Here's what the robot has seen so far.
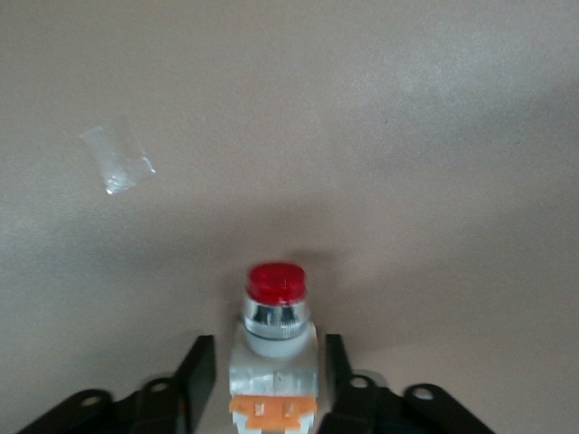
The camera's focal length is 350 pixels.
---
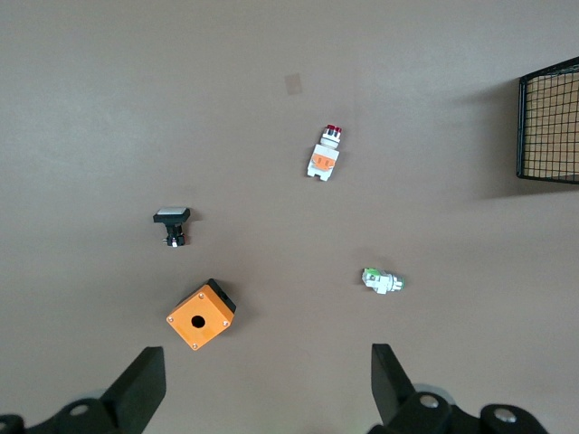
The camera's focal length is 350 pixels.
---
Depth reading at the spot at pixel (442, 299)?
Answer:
60.6 centimetres
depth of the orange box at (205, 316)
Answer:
54.6 centimetres
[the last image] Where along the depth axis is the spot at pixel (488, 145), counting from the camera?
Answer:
55.5 centimetres
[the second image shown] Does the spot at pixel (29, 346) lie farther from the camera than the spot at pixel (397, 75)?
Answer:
yes
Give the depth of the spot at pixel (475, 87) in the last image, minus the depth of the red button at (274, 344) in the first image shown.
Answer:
39.8 centimetres
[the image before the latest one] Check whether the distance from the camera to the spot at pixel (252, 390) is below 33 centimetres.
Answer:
yes
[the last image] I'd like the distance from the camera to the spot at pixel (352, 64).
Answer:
53.3 centimetres
